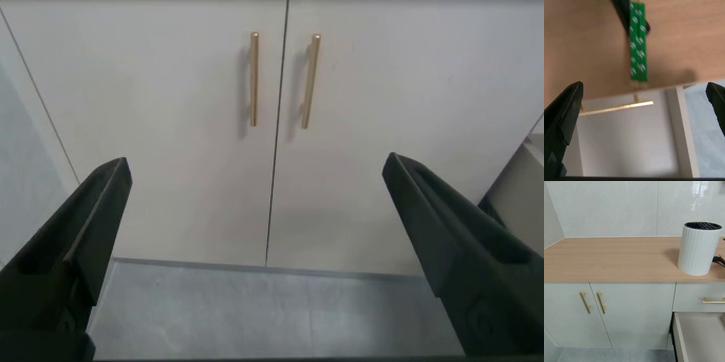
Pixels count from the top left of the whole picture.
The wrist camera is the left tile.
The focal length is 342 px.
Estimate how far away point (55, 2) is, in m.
0.446
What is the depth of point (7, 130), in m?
0.539
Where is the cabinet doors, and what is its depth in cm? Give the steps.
Position in the image: (373, 147)
Endpoints: (279, 125), (528, 132)
Size in the image = sqrt((528 - 279)^2 + (132 - 125)^2) = 249 px
Physical size ≈ 38.2 cm
Distance = focal length * physical size / size in the image = 342 * 38.2 / 249 = 52.5 cm
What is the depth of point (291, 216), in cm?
70.9
